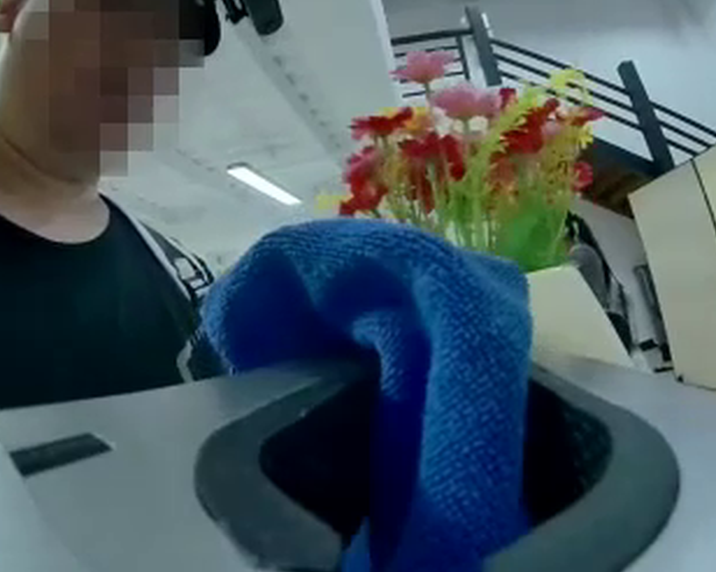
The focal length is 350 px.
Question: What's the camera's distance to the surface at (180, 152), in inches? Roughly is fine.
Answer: 142 inches

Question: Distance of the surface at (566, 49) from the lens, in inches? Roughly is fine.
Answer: 145 inches

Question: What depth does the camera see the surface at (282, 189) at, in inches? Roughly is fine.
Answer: 141 inches

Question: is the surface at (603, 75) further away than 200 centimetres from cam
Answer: yes

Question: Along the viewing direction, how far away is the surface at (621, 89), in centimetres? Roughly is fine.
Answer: 260 centimetres

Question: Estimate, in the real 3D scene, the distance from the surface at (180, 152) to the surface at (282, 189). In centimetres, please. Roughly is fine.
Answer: 126 centimetres

